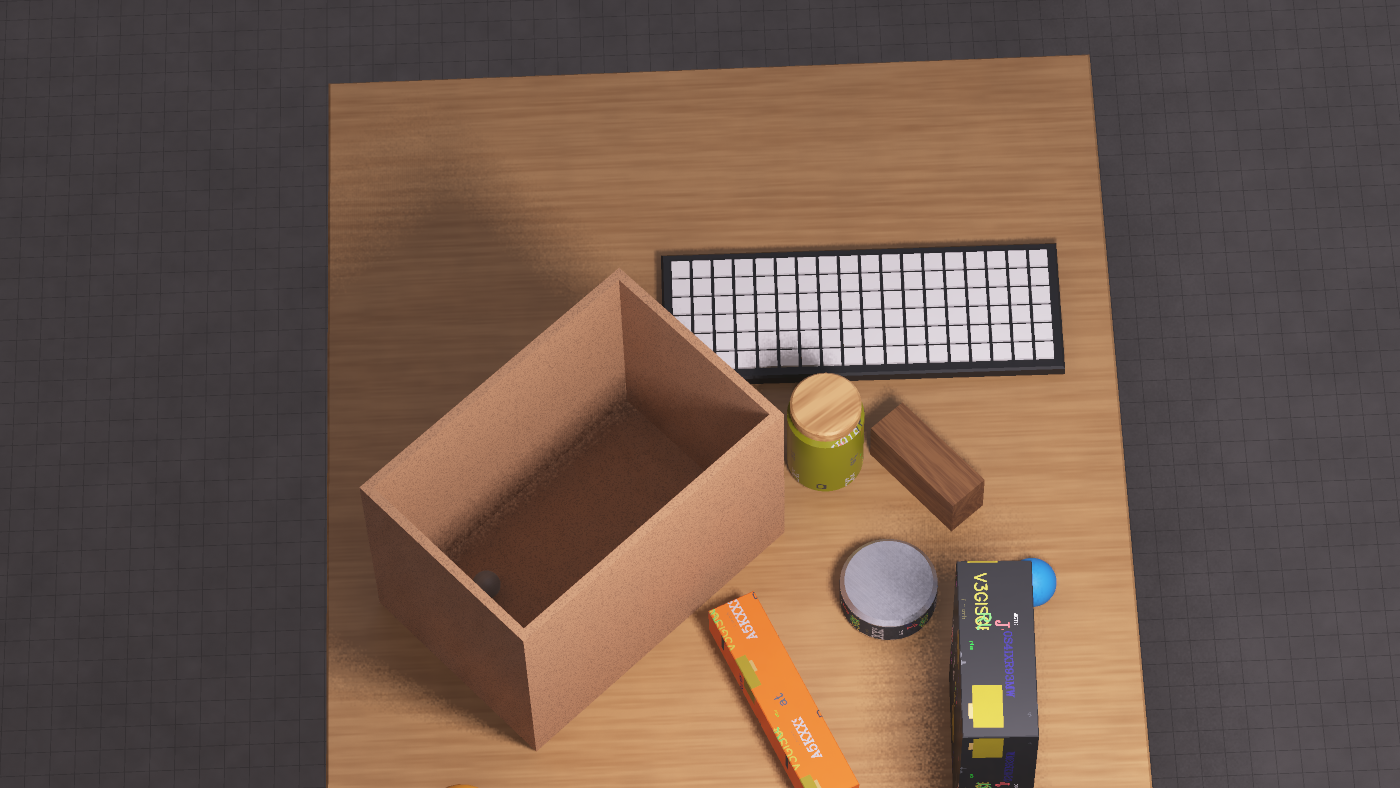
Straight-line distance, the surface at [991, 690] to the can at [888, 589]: 0.3 m.
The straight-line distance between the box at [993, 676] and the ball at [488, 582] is 0.5 m.
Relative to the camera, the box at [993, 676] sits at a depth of 3.9 m.
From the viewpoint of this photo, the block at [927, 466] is 4.2 m away.
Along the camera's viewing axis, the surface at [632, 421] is 4.3 m out.
